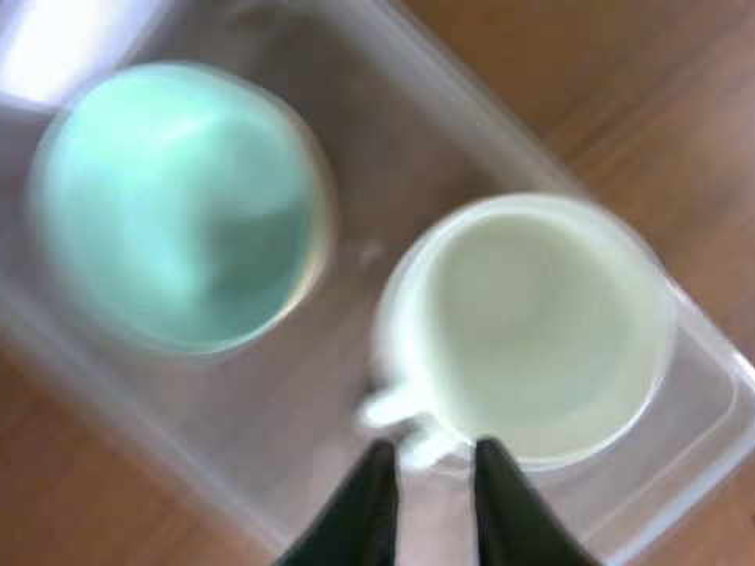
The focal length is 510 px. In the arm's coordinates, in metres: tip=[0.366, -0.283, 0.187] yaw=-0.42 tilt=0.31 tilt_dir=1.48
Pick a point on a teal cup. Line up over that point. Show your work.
Teal cup: pixel (181, 183)
Where the gripper would land: (474, 291)
Offset right in the image ≈ -0.151 m
Offset up in the image ≈ 0.055 m
Image right, in the arm's axes = (cos(yaw), sin(yaw)) = (cos(-0.42), sin(-0.42)) = (0.913, -0.408)
Image up, in the arm's axes = (-sin(yaw), cos(yaw)) = (0.408, 0.913)
Move = offset right × image right + offset up × image up = -0.151 × (0.913, -0.408) + 0.055 × (0.408, 0.913) = (-0.115, 0.112) m
Target = tip + move = (0.366, -0.283) + (-0.115, 0.112) = (0.251, -0.171) m
Length of the move = √((-0.115)² + 0.112²) = 0.161 m
Lined up to begin with (within 0.02 m)? 0.161 ≥ 0.02, so no
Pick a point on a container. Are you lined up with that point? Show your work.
Container: pixel (241, 415)
Where the gripper would land: (474, 291)
Offset right in the image ≈ -0.142 m
Offset up in the image ≈ -0.084 m
Image right, in the arm's axes = (cos(yaw), sin(yaw)) = (cos(-0.42), sin(-0.42)) = (0.913, -0.408)
Image up, in the arm's axes = (-sin(yaw), cos(yaw)) = (0.408, 0.913)
Move = offset right × image right + offset up × image up = -0.142 × (0.913, -0.408) + (-0.084) × (0.408, 0.913) = (-0.164, -0.019) m
Target = tip + move = (0.366, -0.283) + (-0.164, -0.019) = (0.202, -0.302) m
Length of the move = √((-0.164)² + (-0.019)²) = 0.165 m
Lined up (within 0.02 m)? 0.165 ≥ 0.02, so no
